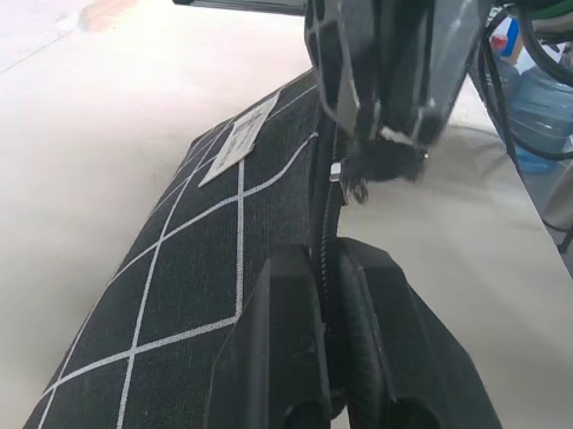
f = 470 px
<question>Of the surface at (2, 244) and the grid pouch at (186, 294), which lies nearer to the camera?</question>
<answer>The grid pouch at (186, 294).</answer>
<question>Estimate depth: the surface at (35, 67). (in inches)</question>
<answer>About 15.4in.</answer>
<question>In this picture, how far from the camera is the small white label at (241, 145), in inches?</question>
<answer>About 7.1in.</answer>
